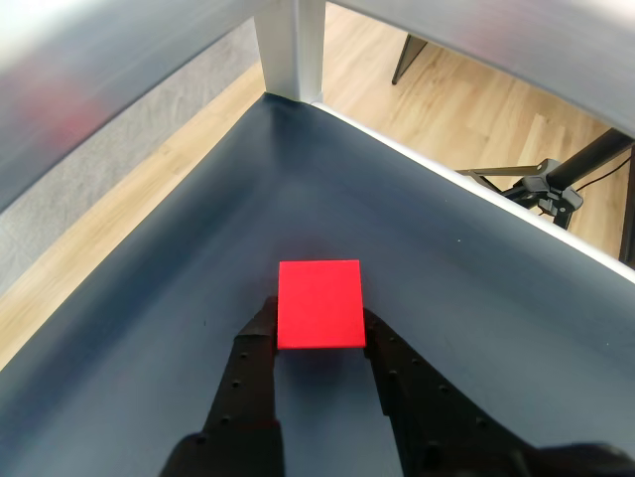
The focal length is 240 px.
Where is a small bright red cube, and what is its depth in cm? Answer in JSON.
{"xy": [320, 308], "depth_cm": 10.2}
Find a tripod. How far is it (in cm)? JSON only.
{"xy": [546, 184], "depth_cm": 38.5}
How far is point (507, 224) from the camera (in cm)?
12.6
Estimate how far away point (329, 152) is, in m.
0.14
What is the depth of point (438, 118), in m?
1.09
